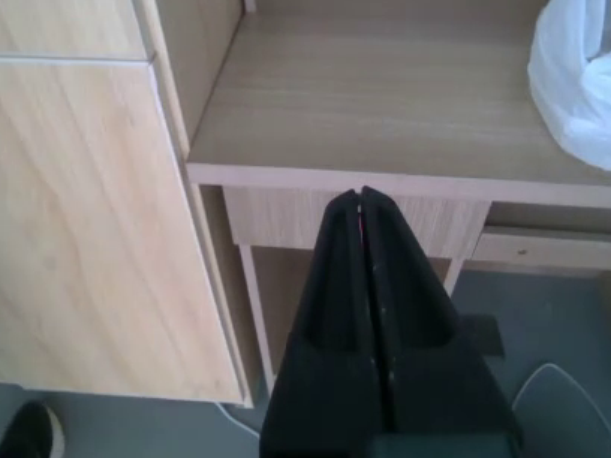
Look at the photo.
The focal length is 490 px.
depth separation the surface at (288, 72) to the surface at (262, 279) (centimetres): 10.1
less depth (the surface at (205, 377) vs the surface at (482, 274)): surface at (205, 377)
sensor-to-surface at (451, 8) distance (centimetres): 65.8
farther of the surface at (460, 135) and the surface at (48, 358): surface at (48, 358)
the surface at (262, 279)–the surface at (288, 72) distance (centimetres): 26.9
